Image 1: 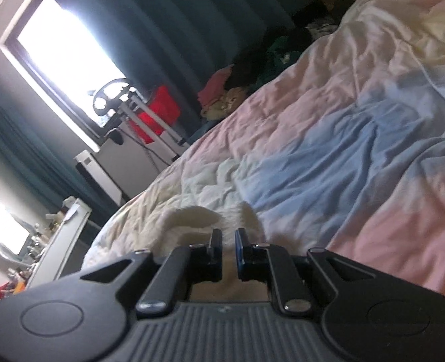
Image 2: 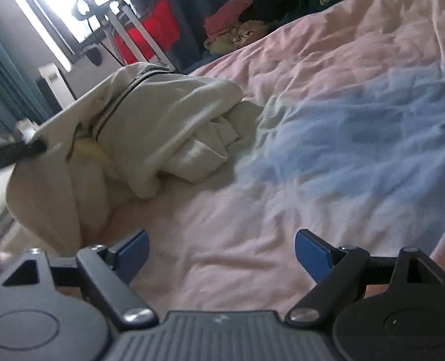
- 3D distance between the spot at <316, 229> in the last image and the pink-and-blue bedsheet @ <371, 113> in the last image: 0.5 feet.
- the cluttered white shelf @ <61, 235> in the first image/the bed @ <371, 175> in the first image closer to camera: The bed.
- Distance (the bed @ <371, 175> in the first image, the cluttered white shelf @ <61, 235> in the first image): 6.0 feet.
